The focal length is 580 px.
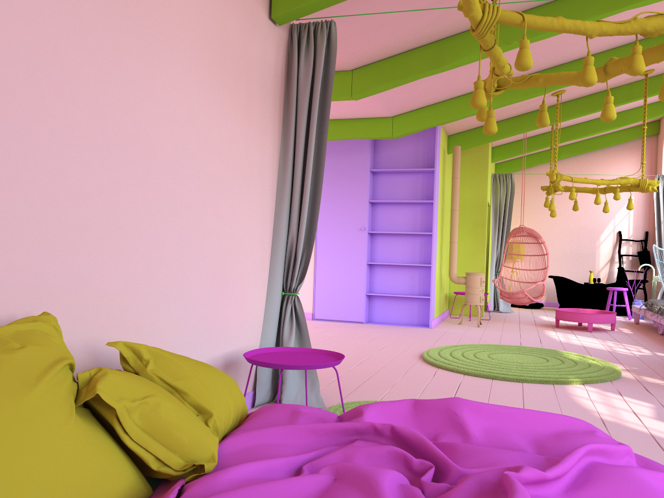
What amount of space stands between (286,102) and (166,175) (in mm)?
1644

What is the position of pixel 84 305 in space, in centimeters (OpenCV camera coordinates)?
(-101, 20, 235)

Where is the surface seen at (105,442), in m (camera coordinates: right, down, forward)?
(-0.66, 0.54, 1.68)

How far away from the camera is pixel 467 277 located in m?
8.95

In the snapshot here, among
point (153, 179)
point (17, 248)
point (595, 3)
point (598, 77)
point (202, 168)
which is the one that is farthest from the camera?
point (595, 3)

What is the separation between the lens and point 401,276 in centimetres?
879

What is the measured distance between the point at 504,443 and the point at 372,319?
6.80 m

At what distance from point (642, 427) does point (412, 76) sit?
12.1 ft

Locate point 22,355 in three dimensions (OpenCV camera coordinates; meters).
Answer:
(-0.87, 0.28, 1.61)

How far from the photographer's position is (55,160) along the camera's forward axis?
7.16 ft

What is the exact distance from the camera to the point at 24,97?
2035 mm

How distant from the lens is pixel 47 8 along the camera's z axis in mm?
2118

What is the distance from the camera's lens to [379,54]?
18.4ft

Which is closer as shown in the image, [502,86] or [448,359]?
[502,86]

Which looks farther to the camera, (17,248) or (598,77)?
(598,77)

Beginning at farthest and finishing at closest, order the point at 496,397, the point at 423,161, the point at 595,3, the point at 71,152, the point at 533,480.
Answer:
the point at 423,161, the point at 595,3, the point at 496,397, the point at 71,152, the point at 533,480

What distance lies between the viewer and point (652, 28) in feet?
10.8

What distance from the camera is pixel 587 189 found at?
9.26 m

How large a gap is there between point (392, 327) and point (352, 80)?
392 centimetres

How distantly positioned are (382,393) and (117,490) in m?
2.95

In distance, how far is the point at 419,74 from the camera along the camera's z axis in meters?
5.66

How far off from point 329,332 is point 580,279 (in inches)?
301

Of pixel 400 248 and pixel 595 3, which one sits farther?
pixel 400 248
